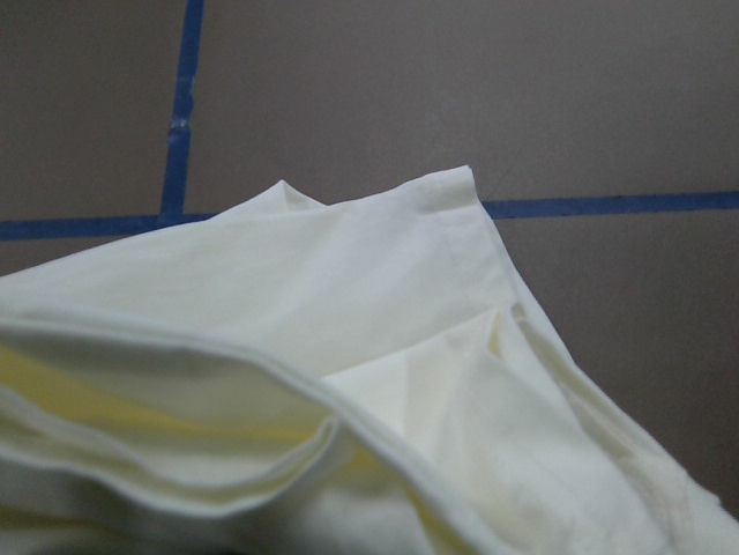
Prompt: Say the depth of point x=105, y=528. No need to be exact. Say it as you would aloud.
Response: fourteen centimetres

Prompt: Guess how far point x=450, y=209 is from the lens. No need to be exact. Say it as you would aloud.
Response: twenty-four centimetres

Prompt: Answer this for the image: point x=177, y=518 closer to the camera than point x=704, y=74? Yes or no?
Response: yes

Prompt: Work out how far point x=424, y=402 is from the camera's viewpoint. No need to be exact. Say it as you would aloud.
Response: nineteen centimetres

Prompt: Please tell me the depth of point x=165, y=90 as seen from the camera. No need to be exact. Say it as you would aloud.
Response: twenty-seven centimetres

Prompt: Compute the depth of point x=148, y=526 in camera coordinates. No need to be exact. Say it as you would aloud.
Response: fourteen centimetres

